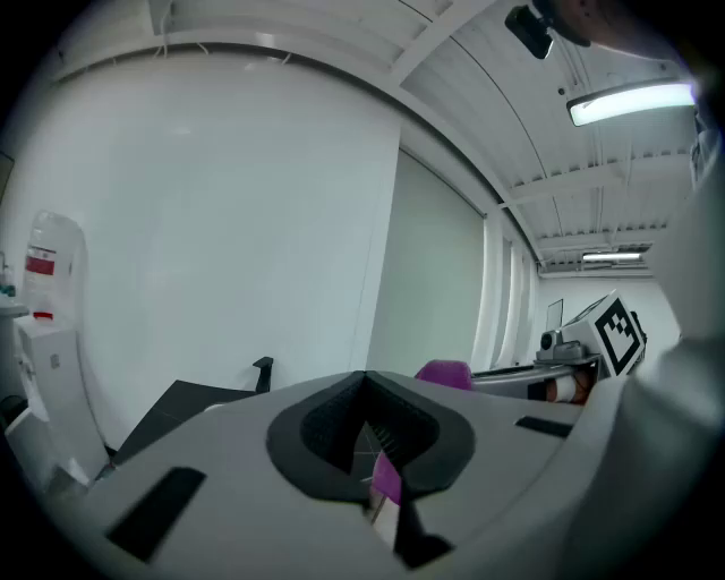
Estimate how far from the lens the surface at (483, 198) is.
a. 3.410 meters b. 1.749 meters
b.
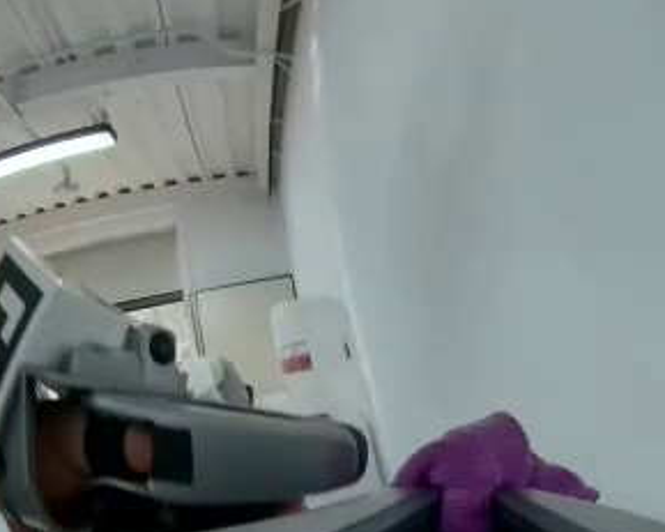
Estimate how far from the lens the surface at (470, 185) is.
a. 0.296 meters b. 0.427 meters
b.
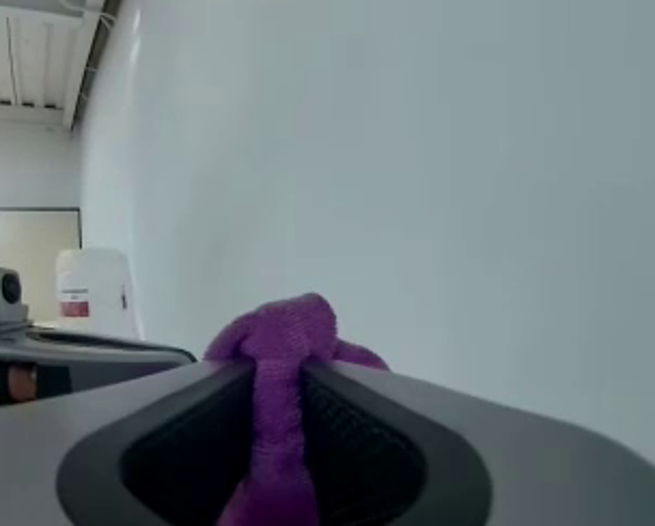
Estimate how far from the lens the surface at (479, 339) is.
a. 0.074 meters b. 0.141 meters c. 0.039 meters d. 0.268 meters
d.
